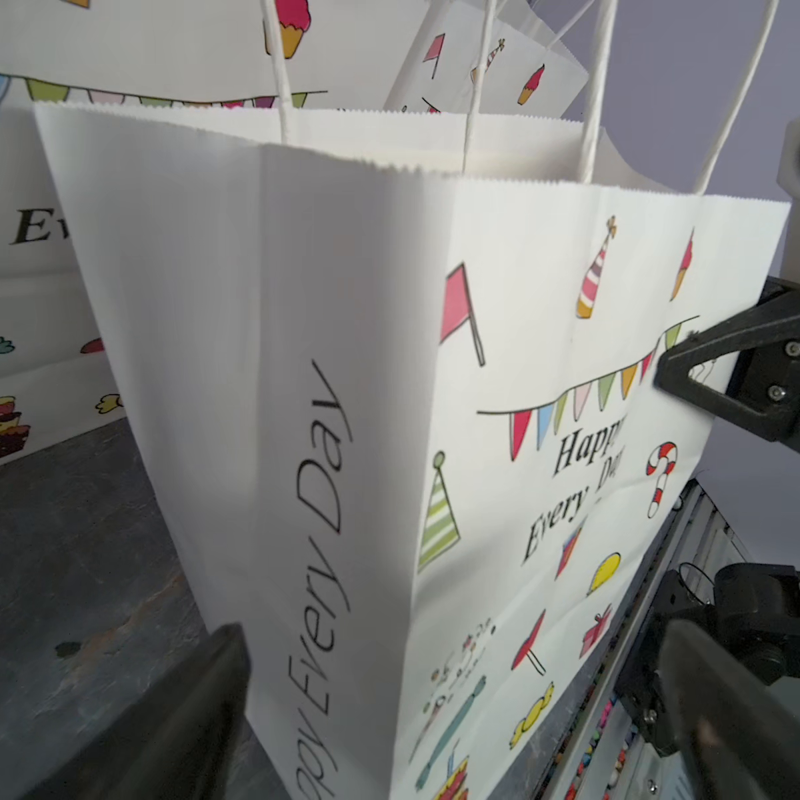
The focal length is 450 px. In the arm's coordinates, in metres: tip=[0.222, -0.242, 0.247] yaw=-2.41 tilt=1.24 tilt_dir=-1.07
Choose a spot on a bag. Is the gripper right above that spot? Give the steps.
Bag: pixel (442, 498)
Spot straight below the gripper: (206, 739)
Error right in the picture ~ -0.009 m, after correcting for the viewing angle (in raw pixels, the point is right of the landing spot)
Error up in the picture ~ 0.026 m
Picture right, in the arm's axes = (cos(yaw), sin(yaw)) = (cos(-2.41), sin(-2.41)) = (-0.744, -0.668)
Picture up, in the arm's axes = (-sin(yaw), cos(yaw)) = (0.668, -0.744)
Move = error right * picture right + error up * picture up = -0.009 * (-0.744, -0.668) + 0.026 * (0.668, -0.744) = (0.024, -0.013) m
Goal = tip + move = (0.222, -0.242) + (0.024, -0.013) = (0.246, -0.255) m
Length of the move = sqrt(0.024**2 + (-0.013)**2) = 0.027 m
Lined up (within 0.02 m)? 0.027 >= 0.02, so no
